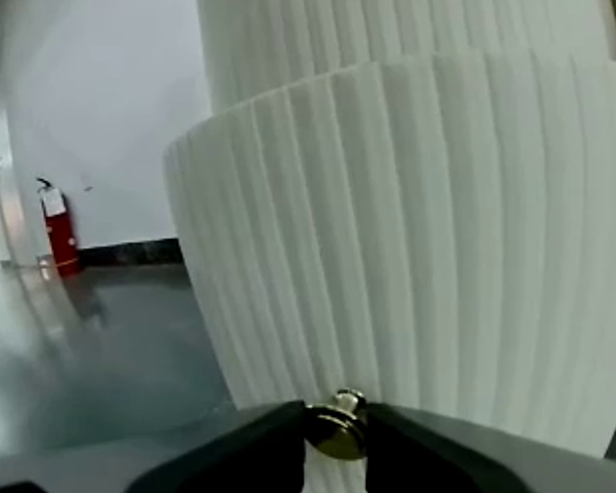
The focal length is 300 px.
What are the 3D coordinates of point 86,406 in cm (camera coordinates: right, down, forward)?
(-33.9, 23.2, 37.1)

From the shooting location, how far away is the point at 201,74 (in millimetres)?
800

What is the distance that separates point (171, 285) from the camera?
84.2 cm

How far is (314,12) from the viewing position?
121 mm

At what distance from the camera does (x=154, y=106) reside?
3.018 ft

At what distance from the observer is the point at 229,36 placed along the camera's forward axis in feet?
0.48

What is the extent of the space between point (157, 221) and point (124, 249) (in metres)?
0.31

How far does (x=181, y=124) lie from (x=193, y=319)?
24.39 inches

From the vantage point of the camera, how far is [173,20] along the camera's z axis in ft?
2.61

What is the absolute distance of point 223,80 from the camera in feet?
0.51

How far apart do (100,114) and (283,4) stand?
133.8cm

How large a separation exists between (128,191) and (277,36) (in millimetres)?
1201

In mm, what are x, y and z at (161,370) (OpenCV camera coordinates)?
(-233, 191, 434)

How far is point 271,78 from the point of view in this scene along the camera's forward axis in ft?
0.45

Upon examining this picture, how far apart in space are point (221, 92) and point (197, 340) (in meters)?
0.45

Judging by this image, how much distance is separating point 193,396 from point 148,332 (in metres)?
0.27

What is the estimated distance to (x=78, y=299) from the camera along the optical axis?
916 millimetres

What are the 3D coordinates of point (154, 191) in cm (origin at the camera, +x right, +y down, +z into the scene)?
(-55.2, -19.7, 103.0)
